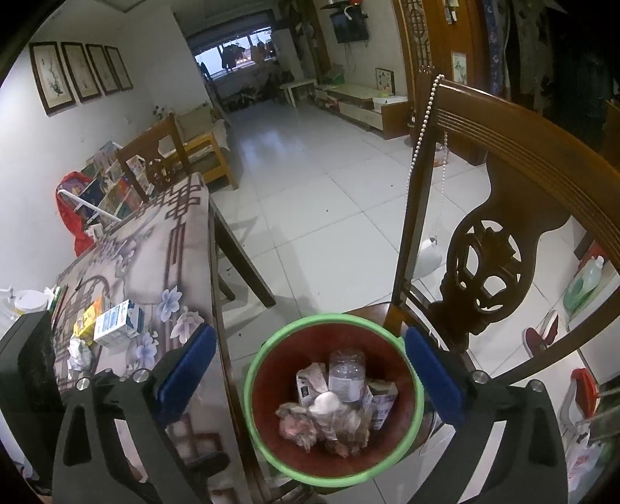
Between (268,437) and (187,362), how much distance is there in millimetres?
286

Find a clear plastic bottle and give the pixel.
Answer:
(347, 374)

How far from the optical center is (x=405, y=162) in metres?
1.761

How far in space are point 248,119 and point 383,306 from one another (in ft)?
14.564

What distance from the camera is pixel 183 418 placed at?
0.701ft

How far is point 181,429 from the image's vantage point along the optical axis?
8.03 inches

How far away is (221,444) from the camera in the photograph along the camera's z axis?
20.2 centimetres

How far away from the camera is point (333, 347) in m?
0.394

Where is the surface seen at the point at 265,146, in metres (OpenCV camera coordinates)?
(-0.544, -1.390, 2.617)

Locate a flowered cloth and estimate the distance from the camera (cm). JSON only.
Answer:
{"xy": [155, 248], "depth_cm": 45.5}

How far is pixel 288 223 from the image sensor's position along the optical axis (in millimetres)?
1578

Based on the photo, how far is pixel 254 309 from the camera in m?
1.204

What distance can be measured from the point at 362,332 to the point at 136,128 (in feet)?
9.971

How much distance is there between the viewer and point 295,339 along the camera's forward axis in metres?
0.354

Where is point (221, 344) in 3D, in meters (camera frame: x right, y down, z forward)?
(-0.132, 0.123, 0.321)

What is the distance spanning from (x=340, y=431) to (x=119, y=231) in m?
0.833

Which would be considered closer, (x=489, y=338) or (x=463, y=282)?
(x=463, y=282)

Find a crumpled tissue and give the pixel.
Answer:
(78, 351)

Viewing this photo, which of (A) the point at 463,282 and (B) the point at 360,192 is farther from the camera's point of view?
(B) the point at 360,192

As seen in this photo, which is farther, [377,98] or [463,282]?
[377,98]
